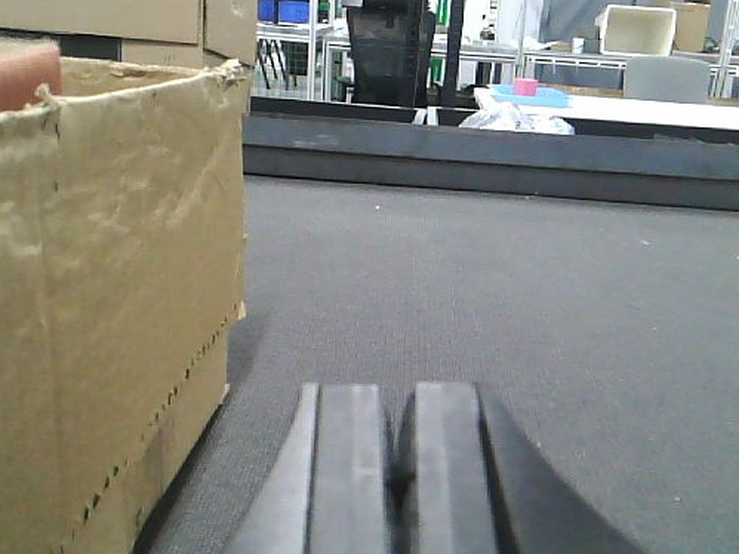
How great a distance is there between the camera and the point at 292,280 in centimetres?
65.6

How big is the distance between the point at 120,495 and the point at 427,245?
0.524 meters

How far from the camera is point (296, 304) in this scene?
0.607 metres

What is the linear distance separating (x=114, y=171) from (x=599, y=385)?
14.44 inches

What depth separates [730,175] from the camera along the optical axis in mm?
973

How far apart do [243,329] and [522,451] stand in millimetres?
480

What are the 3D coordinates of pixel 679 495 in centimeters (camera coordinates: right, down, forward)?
(16.1, 11.4, 38.7)

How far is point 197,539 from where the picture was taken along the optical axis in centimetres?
33.6

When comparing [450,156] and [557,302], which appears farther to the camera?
[450,156]

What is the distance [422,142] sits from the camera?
0.993m

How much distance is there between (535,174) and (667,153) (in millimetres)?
175

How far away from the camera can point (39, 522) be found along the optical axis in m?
0.205

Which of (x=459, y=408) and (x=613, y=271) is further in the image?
(x=613, y=271)

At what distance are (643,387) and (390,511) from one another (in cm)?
45.2

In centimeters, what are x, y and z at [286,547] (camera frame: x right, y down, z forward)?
(-0.9, 2.8, 7.9)

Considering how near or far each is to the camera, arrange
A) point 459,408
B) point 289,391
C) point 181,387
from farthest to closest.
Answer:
point 289,391, point 181,387, point 459,408

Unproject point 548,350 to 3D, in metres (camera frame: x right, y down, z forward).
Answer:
(0.133, 0.054, 0.544)

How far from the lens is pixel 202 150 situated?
333mm

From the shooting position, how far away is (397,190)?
0.991 meters

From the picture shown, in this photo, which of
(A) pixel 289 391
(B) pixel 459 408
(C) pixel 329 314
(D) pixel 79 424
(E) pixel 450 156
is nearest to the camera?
(B) pixel 459 408

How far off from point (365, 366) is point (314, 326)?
74mm

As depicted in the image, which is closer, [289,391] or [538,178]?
[289,391]

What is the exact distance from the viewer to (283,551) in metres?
0.079
